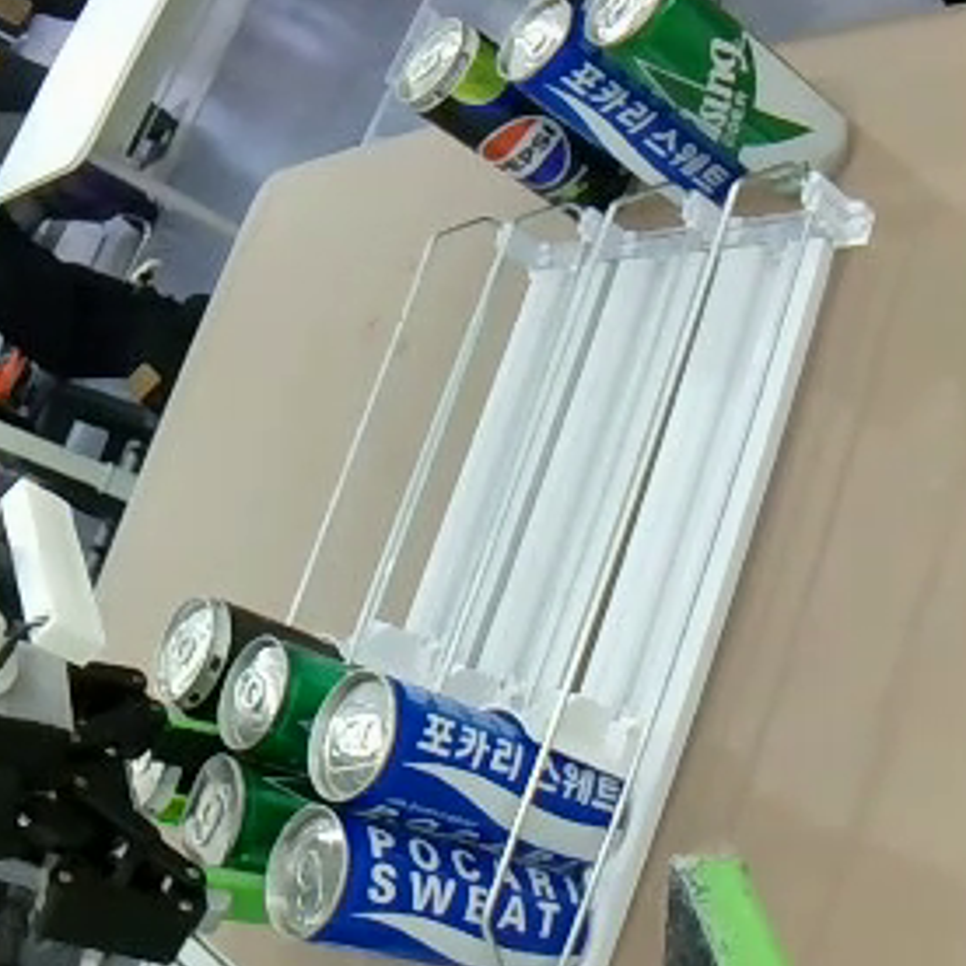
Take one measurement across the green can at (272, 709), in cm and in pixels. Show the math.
True size ≈ 5.2 cm
Edges: (251, 762), (297, 649)
Size in the image = √((297 − 251)² + (762 − 649)²) = 122 px
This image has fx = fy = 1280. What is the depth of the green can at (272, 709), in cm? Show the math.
Depth = focal length × true size / size in the image = 1280 × 5.2 / 122 = 54.6 cm
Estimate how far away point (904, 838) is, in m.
0.432
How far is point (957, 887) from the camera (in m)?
0.408
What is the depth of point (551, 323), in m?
0.696
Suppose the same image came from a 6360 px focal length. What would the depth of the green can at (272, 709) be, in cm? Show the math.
Depth = focal length × true size / size in the image = 6360 × 5.2 / 122 = 271.1 cm
